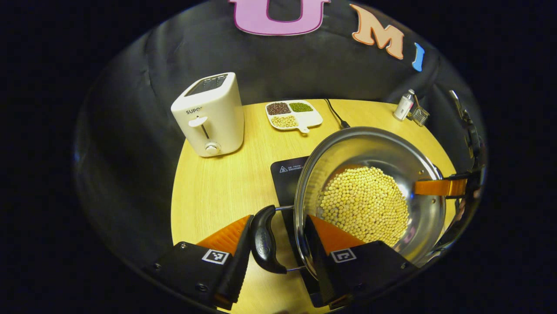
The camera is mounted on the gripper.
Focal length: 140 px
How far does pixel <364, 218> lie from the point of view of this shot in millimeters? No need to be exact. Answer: about 156 mm
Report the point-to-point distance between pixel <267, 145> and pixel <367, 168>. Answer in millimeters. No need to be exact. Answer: about 223 mm
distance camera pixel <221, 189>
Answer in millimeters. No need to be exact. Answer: about 247 mm
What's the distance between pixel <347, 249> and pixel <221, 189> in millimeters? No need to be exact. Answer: about 239 mm
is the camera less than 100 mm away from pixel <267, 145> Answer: nope
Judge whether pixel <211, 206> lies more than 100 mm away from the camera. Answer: yep
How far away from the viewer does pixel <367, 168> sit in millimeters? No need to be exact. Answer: about 204 mm
